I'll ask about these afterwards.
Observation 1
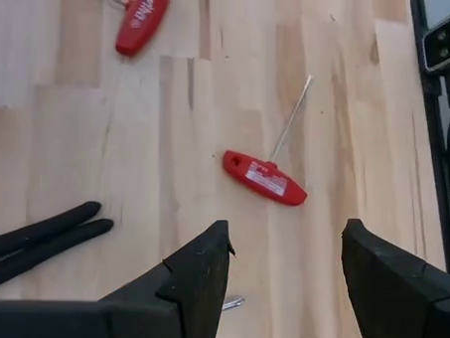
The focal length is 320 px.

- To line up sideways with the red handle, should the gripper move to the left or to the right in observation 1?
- Left
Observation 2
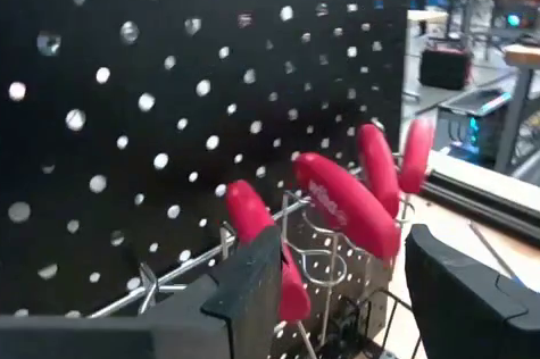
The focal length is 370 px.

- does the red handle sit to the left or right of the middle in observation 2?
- Right
